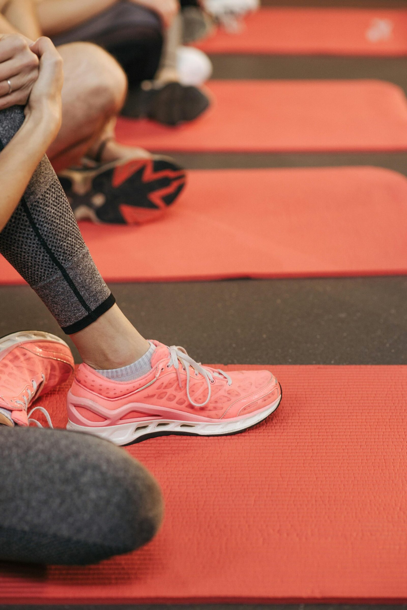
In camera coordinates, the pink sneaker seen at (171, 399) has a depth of 111 cm.
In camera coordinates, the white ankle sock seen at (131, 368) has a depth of 110 cm.
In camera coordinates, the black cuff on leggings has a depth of 106 cm.
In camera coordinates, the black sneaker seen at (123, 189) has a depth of 160 cm.
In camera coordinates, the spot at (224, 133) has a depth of 207 cm.
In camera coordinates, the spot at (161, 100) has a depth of 208 cm.
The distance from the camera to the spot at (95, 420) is 110 cm.
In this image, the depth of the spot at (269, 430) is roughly 114 cm.
